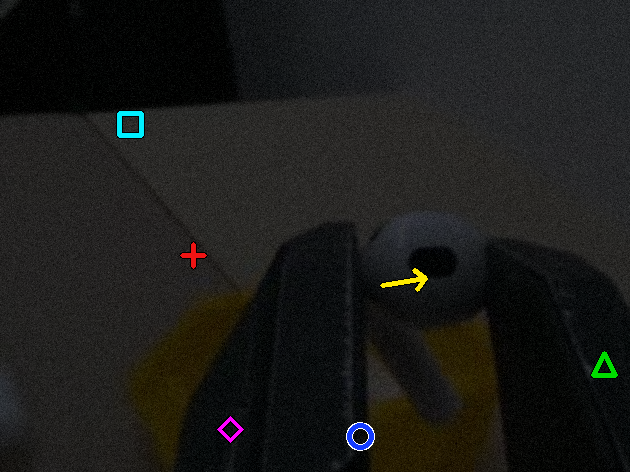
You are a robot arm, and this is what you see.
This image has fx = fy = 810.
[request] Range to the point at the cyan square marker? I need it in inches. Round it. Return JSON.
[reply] {"estimate_in": 30}
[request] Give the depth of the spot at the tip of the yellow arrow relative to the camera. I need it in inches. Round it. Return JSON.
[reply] {"estimate_in": 4}
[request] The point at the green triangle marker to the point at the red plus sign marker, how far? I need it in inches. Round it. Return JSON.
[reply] {"estimate_in": 20}
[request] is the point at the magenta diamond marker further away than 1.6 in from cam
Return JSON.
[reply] {"estimate": true}
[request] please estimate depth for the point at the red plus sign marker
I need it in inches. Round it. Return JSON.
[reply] {"estimate_in": 23}
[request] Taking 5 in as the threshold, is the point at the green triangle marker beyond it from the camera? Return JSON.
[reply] {"estimate": false}
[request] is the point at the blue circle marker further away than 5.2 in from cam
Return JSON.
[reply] {"estimate": false}
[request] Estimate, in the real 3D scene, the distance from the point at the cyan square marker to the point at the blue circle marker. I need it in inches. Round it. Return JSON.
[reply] {"estimate_in": 29}
